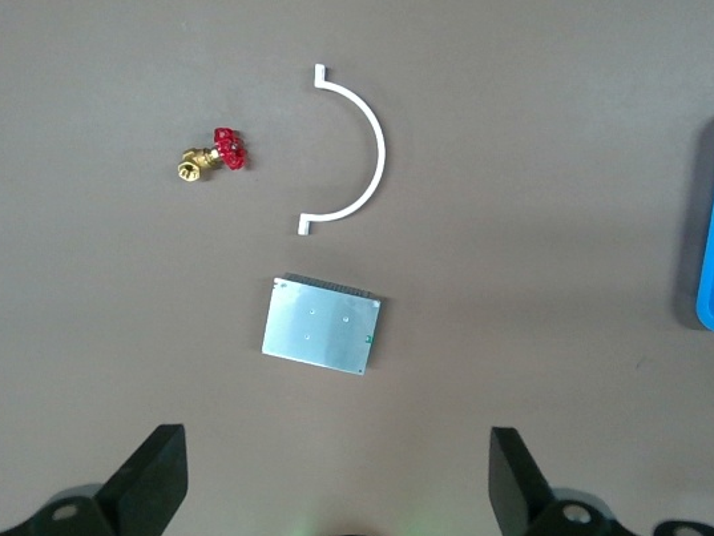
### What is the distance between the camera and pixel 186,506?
Along the camera's viewing axis, pixel 186,506 is 0.73 m out.

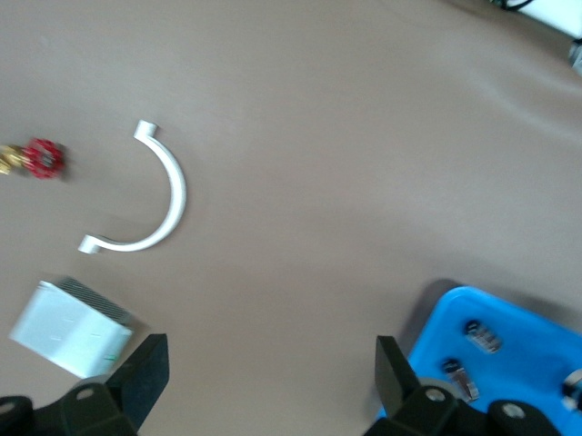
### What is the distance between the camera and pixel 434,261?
Along the camera's viewing axis, pixel 434,261 is 0.51 m out.

